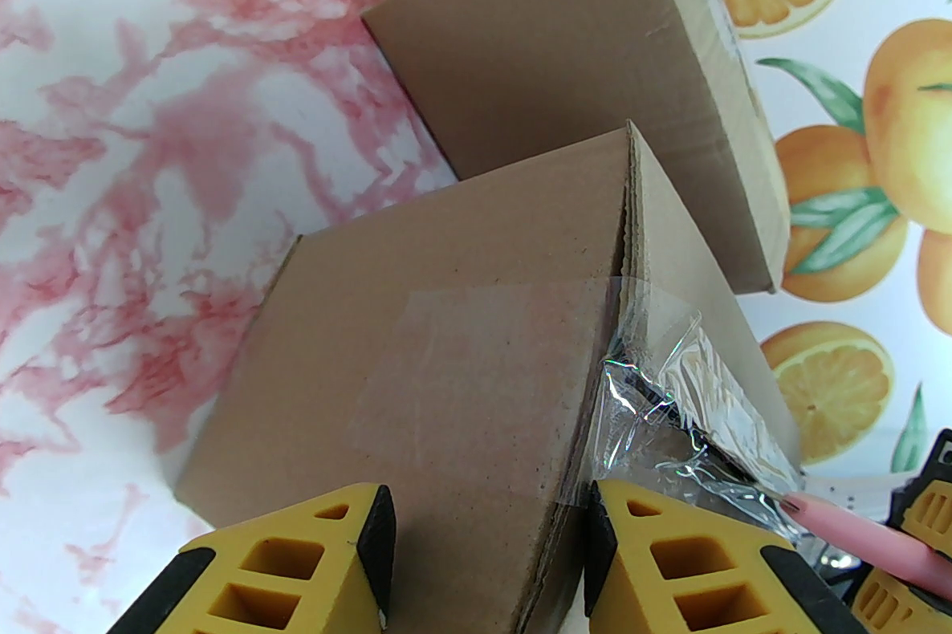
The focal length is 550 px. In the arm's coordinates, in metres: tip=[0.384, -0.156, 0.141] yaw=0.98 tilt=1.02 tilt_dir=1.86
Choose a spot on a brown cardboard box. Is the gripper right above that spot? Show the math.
Brown cardboard box: pixel (455, 394)
Where the gripper would land: (454, 488)
Error right in the picture: about 0.012 m
Error up in the picture: about 0.018 m
Picture right, in the arm's axes = (cos(yaw), sin(yaw)) = (cos(0.98), sin(0.98)) = (0.557, 0.830)
Picture up, in the arm's axes = (-sin(yaw), cos(yaw)) = (-0.830, 0.557)
Move = error right * picture right + error up * picture up = 0.012 * (0.557, 0.830) + 0.018 * (-0.830, 0.557) = (-0.008, 0.020) m
Goal = tip + move = (0.384, -0.156) + (-0.008, 0.020) = (0.376, -0.136) m
Distance to move = sqrt((-0.008)^2 + 0.020^2) = 0.022 m
Lined up (within 0.02 m)? 0.022 >= 0.02, so no
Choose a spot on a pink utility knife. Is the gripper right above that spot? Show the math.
Pink utility knife: pixel (880, 545)
Where the gripper would land: (454, 488)
Error right in the picture: about 0.086 m
Error up in the picture: about -0.038 m
Picture right, in the arm's axes = (cos(yaw), sin(yaw)) = (cos(0.98), sin(0.98)) = (0.557, 0.830)
Picture up, in the arm's axes = (-sin(yaw), cos(yaw)) = (-0.830, 0.557)
Move = error right * picture right + error up * picture up = 0.086 * (0.557, 0.830) + (-0.038) * (-0.830, 0.557) = (0.079, 0.050) m
Goal = tip + move = (0.384, -0.156) + (0.079, 0.050) = (0.463, -0.106) m
Distance to move = sqrt(0.079^2 + 0.050^2) = 0.093 m
Lined up (within 0.02 m)? 0.093 >= 0.02, so no
